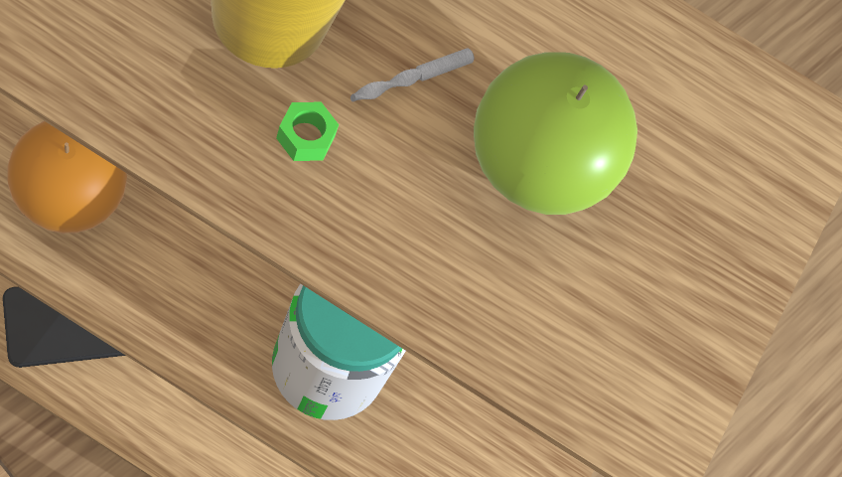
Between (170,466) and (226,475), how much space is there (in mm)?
48

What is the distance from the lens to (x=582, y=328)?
0.692 m

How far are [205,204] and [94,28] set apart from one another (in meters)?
0.109

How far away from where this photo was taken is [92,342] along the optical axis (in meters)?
1.188

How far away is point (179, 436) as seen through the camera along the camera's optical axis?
1.181 meters

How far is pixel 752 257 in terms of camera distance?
0.729 meters

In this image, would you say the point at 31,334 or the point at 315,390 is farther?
the point at 31,334

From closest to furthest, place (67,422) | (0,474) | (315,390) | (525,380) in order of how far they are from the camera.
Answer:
(525,380) → (315,390) → (67,422) → (0,474)

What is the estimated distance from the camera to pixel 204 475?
1173mm

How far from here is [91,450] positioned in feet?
3.827

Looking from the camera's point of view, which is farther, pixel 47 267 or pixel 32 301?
pixel 32 301

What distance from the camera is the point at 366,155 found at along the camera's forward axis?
704 millimetres

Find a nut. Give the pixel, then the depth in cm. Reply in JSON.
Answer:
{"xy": [312, 117], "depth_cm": 69.8}

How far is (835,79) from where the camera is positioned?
4.862 ft

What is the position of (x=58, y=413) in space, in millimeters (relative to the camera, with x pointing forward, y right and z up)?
(1167, -302, -146)

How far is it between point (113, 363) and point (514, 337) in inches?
23.57

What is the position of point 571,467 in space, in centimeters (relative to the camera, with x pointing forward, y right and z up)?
(95.4, 10.2, -15.6)

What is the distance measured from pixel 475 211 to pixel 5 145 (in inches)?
15.87
